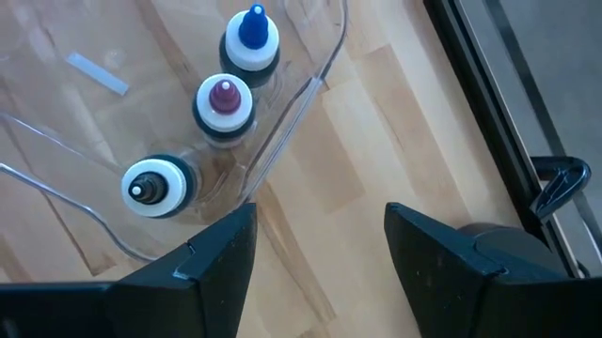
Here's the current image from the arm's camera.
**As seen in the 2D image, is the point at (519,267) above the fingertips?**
No.

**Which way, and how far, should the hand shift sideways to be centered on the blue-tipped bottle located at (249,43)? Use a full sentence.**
The left/right displacement of the blue-tipped bottle located at (249,43) relative to the tool tip is 35 mm to the left.

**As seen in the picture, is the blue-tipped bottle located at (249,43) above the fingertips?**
Yes.

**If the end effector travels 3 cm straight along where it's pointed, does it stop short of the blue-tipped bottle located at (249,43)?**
yes

